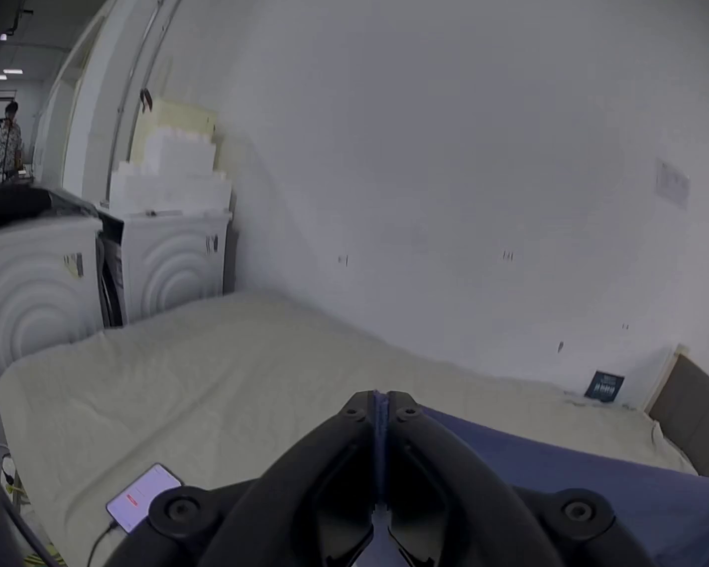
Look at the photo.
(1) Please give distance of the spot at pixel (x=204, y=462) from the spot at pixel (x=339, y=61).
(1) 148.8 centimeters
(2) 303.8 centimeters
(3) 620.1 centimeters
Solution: 1
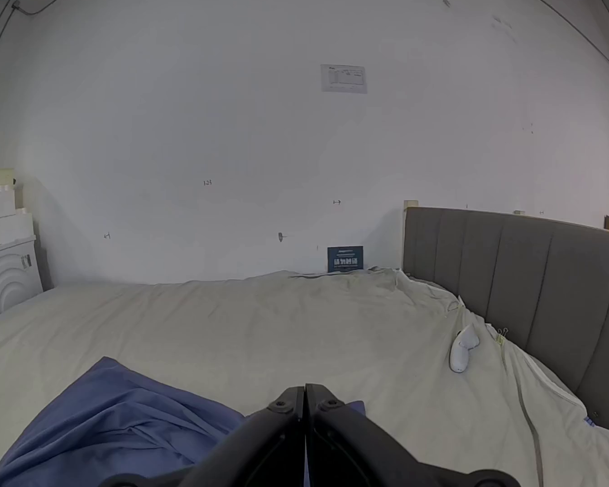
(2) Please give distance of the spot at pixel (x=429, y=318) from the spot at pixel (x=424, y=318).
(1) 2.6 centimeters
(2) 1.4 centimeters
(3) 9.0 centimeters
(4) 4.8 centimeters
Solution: 2
